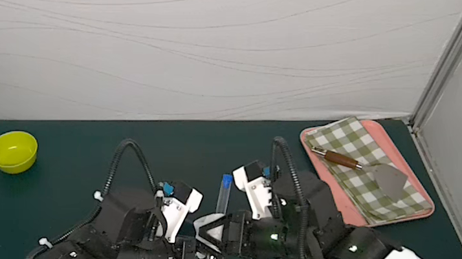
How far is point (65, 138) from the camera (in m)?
1.140
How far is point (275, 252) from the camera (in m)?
0.658
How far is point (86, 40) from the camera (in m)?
1.080
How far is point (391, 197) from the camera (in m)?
1.077
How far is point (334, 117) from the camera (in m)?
1.221
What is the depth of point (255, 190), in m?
0.720
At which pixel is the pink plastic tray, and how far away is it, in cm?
(376, 133), 120.9 cm
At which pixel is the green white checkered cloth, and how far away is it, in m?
(349, 137), 1.194 m
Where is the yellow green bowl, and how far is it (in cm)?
(13, 152), 113.9 cm
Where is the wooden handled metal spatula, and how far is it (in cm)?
(388, 179), 110.3 cm
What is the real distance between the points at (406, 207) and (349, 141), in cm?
21.8
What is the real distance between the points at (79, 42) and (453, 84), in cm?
89.4
